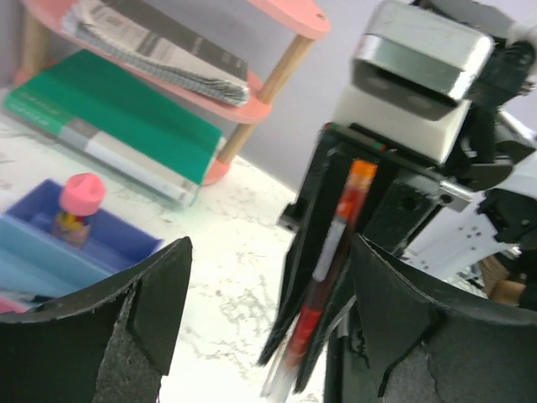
**Question:** After flipping this image so top swaps with bottom, is the light blue plastic bin at (x=36, y=266) on the left or right?
**Answer:** left

**Question:** Would a gripper starting at the left edge of the image have less or more risk of hitting the light blue plastic bin at (x=36, y=266) than one at the right edge?
**Answer:** more

**Question:** If x were measured rightward from the left edge, which of the pink cap at (x=85, y=191) and the image centre would have the higher x, the centre or the object?
**Answer:** the centre

